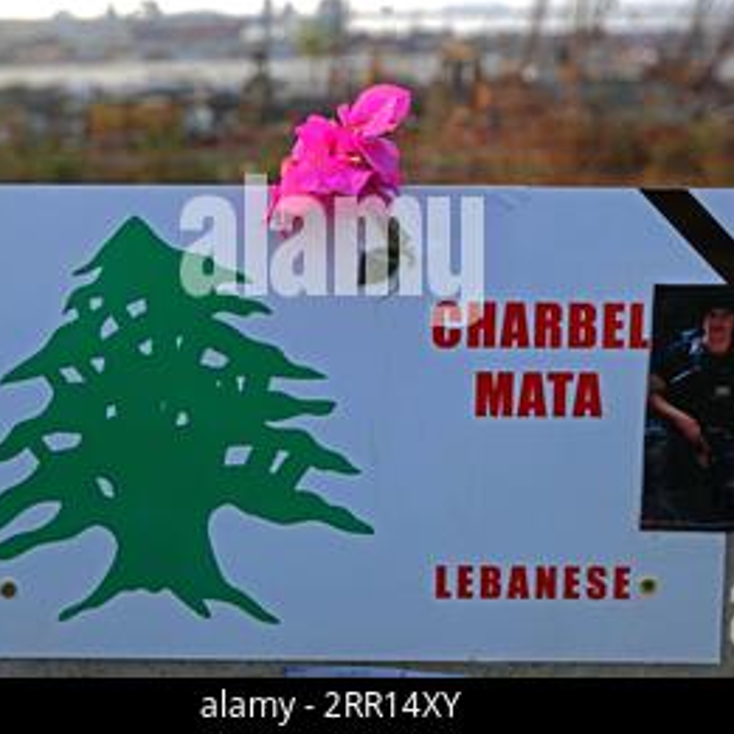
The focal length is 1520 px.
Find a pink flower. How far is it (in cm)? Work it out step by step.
Location: (344, 156)
Opposite edges: (268, 215), (409, 102)
Apparent size = sqrt((409 - 268)^2 + (215 - 102)^2) = 181 px
Real size: about 12.1 cm
Distance from the camera = focal length * real size / apparent size = 1520 * 12.1 / 181 = 101.6 cm
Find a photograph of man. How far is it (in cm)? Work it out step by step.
Location: (698, 409)
Opposite edges: (693, 530), (707, 288)
Apparent size = sqrt((707 - 693)^2 + (530 - 288)^2) = 242 px
Real size: about 16.6 cm
Distance from the camera = focal length * real size / apparent size = 1520 * 16.6 / 242 = 104.3 cm
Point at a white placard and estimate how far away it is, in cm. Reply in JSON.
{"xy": [299, 440], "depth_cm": 103.6}
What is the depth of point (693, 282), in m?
1.026
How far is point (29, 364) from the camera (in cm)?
103.9
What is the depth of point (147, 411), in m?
1.039
